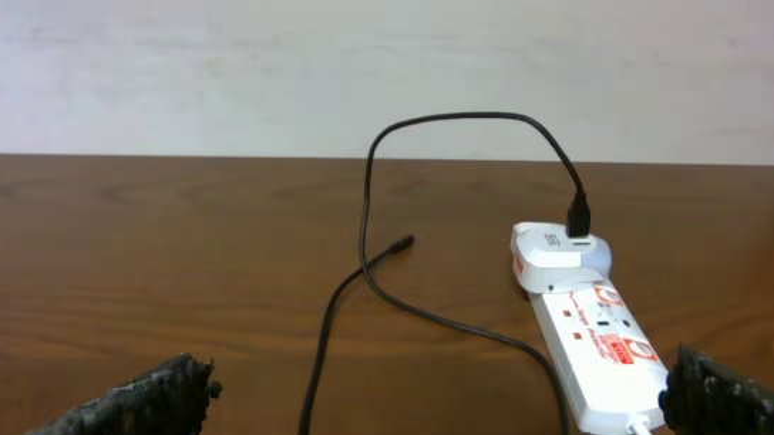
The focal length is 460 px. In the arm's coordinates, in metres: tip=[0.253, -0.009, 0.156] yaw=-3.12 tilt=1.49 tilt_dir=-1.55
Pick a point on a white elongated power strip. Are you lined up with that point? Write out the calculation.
White elongated power strip: pixel (602, 350)
Spot straight below the gripper: below the image
Gap right in the image ≈ 0.112 m
Gap up in the image ≈ 0.155 m
Image right, in the arm's axes = (cos(yaw), sin(yaw)) = (cos(-3.12), sin(-3.12)) = (-1.000, -0.022)
Image up, in the arm's axes = (-sin(yaw), cos(yaw)) = (0.022, -1.000)
Move = gap right × image right + gap up × image up = 0.112 × (-1.000, -0.022) + 0.155 × (0.022, -1.000) = (-0.109, -0.157) m
New position = tip + move = (0.253, -0.009) + (-0.109, -0.157) = (0.144, -0.166) m
Distance to move = √((-0.109)² + (-0.157)²) = 0.191 m
Lined up (within 0.02 m)? 0.191 ≥ 0.02, so no
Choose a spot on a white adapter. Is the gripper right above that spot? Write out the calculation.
White adapter: pixel (558, 255)
Spot straight below the gripper: below the image
Gap right in the image ≈ 0.094 m
Gap up in the image ≈ 0.216 m
Image right, in the arm's axes = (cos(yaw), sin(yaw)) = (cos(-3.12), sin(-3.12)) = (-1.000, -0.022)
Image up, in the arm's axes = (-sin(yaw), cos(yaw)) = (0.022, -1.000)
Move = gap right × image right + gap up × image up = 0.094 × (-1.000, -0.022) + 0.216 × (0.022, -1.000) = (-0.089, -0.218) m
New position = tip + move = (0.253, -0.009) + (-0.089, -0.218) = (0.164, -0.227) m
Distance to move = √((-0.089)² + (-0.218)²) = 0.235 m
Lined up (within 0.02 m)? 0.235 ≥ 0.02, so no
